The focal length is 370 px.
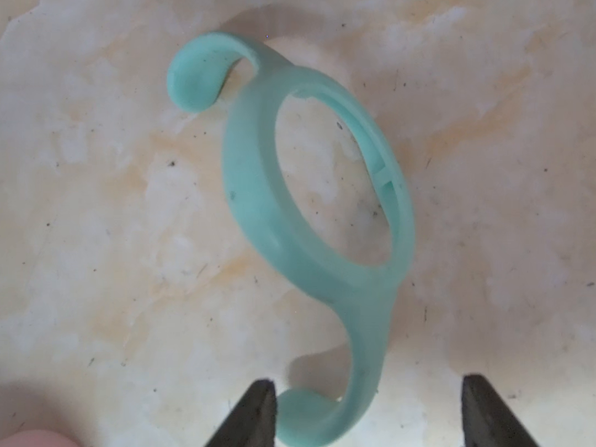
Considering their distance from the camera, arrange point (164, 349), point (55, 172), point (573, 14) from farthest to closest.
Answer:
point (55, 172) → point (164, 349) → point (573, 14)

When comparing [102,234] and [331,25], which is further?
[102,234]

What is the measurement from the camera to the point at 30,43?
7.75 inches

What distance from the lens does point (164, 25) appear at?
0.176m

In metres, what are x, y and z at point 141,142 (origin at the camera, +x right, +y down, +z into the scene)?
(-0.066, -0.034, 0.176)

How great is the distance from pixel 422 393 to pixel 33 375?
0.163 m

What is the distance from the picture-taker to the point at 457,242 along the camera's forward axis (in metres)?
0.131

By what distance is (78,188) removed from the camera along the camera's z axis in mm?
184

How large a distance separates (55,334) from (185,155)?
9.0 centimetres

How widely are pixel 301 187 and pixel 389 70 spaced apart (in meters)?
0.056

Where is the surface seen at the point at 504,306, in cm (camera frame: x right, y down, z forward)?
(7.5, 2.8, 12.5)

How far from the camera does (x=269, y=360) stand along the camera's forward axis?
15.2cm

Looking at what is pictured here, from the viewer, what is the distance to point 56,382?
0.181 m

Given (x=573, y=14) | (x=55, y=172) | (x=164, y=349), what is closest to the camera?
(x=573, y=14)

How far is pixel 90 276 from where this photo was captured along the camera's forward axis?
0.587 feet

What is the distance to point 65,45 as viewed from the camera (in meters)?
0.191

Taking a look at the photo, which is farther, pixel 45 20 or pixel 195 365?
pixel 45 20

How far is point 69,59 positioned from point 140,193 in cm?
7.2

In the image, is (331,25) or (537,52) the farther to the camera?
(331,25)

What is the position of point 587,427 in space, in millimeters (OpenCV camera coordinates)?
(99, 65, 115)

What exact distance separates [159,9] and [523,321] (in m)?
0.196

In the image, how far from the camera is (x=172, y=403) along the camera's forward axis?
16.4 centimetres

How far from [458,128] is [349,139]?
43 mm
